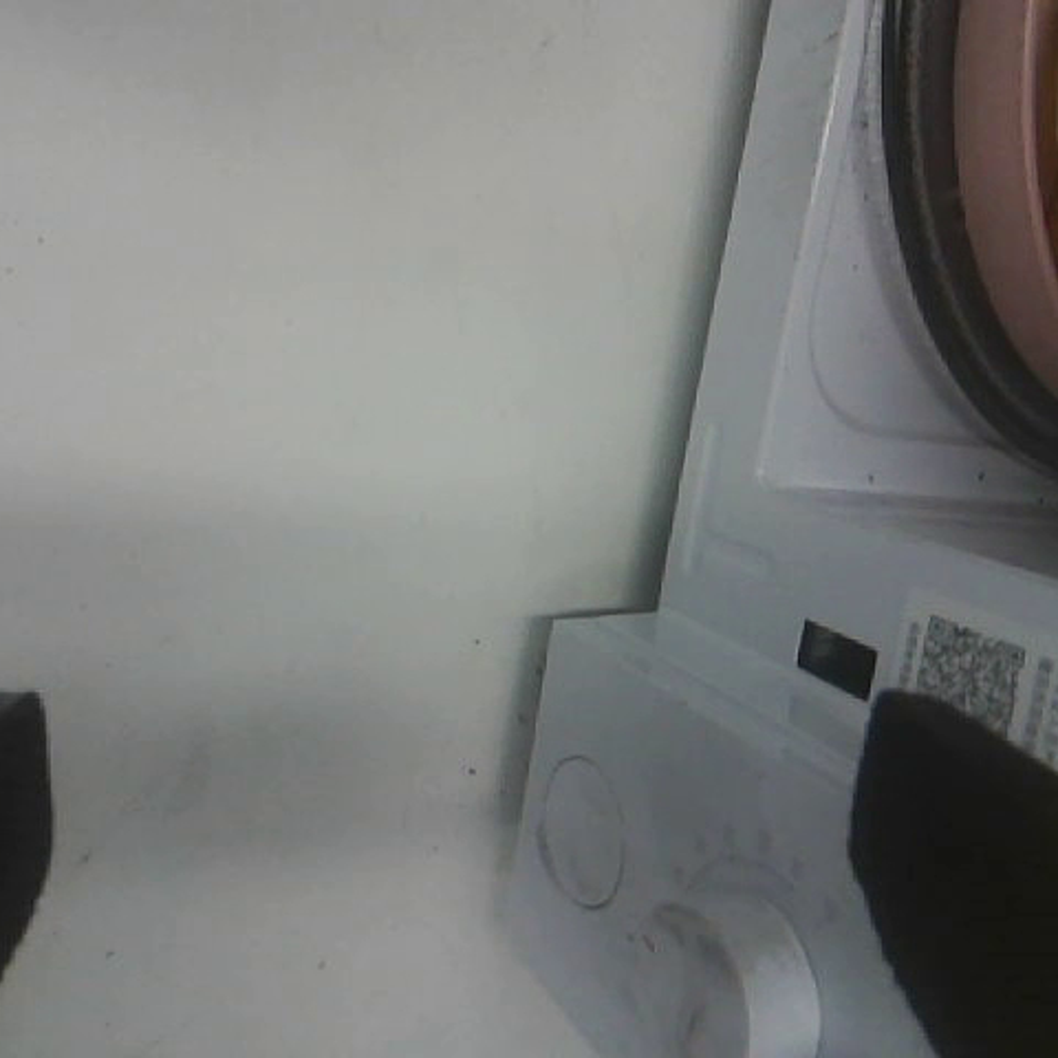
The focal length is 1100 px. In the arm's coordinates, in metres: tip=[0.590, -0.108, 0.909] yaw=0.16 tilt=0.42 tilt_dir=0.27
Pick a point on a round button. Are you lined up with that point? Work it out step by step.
Round button: at (583, 827)
Going straight down, the gripper lands at: (160, 419)
Error right in the image ≈ 0.089 m
Error up in the image ≈ -0.102 m
Image right, in the arm's axes = (cos(yaw), sin(yaw)) = (cos(0.16), sin(0.16)) = (0.987, 0.159)
Image up, in the arm's axes = (-sin(yaw), cos(yaw)) = (-0.159, 0.987)
Move = error right × image right + error up × image up = 0.089 × (0.987, 0.159) + (-0.102) × (-0.159, 0.987) = (0.104, -0.087) m
New position = tip + move = (0.590, -0.108) + (0.104, -0.087) = (0.694, -0.195) m
Distance to move = √(0.104² + (-0.087)²) = 0.136 m
Lined up (within 0.02 m)? 0.136 ≥ 0.02, so no
